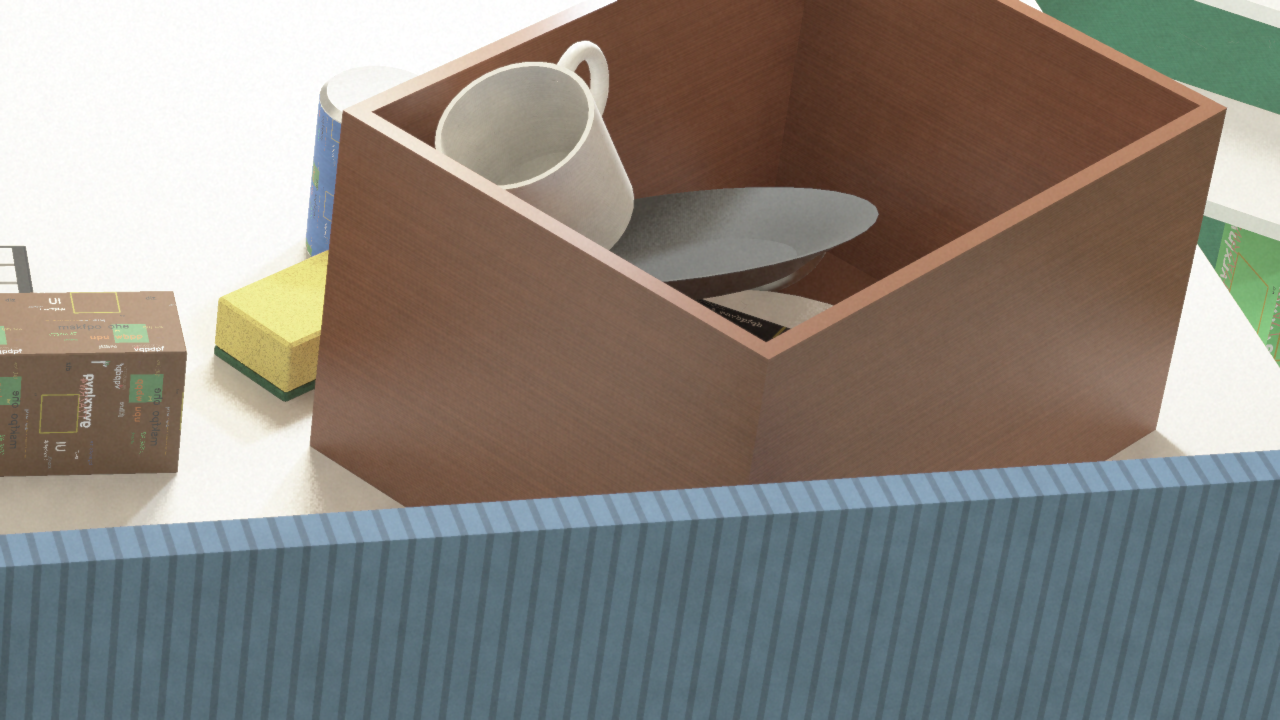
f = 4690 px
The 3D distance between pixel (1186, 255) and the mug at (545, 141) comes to 1.2 feet.
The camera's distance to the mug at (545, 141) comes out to 8.4 feet.
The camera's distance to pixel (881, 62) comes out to 9.1 feet.
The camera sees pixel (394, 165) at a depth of 8.2 feet.
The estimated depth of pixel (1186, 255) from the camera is 8.7 feet.
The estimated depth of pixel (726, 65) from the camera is 9.0 feet.
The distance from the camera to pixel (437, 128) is 8.2 feet.
